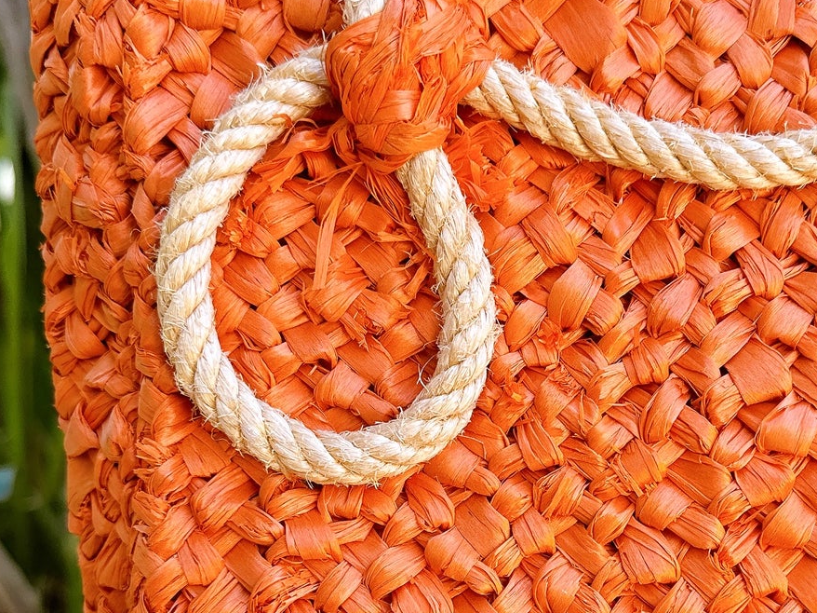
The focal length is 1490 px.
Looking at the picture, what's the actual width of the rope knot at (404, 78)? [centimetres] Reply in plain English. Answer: That'd be about 3.9 cm.
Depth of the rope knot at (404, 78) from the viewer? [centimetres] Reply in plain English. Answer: Depth: 40.2 cm.
